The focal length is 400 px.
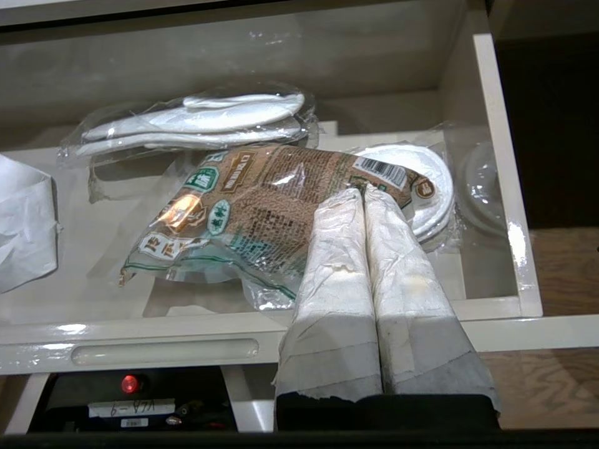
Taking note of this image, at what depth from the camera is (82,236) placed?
20.12 inches

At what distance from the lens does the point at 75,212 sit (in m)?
0.521

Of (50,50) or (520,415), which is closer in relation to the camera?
(50,50)

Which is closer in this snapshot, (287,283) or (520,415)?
(287,283)

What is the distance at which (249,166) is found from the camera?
39.5cm

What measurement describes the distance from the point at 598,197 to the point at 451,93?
0.629 meters

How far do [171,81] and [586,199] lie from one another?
847mm

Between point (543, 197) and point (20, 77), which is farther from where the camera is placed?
point (543, 197)

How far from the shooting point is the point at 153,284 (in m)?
0.480

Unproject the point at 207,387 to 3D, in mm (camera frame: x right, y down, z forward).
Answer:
(-132, 237, 587)

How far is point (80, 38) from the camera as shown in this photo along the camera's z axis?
38.3 centimetres

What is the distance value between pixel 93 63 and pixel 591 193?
0.935m

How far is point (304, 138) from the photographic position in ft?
1.449

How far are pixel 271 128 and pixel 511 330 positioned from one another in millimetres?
292

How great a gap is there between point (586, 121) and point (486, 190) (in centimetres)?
75.5

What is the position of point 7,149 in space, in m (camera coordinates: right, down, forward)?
(-0.389, -0.100, 0.559)

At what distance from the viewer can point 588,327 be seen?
8.69 inches

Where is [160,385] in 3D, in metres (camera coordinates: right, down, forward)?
(-0.203, 0.236, 0.597)

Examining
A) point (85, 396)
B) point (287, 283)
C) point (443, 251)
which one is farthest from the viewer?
point (85, 396)

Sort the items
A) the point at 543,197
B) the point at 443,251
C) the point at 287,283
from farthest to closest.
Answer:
the point at 543,197 > the point at 443,251 > the point at 287,283

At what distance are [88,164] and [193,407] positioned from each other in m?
0.365

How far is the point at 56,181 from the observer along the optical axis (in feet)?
1.763

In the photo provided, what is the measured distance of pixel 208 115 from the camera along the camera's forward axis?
0.433 metres
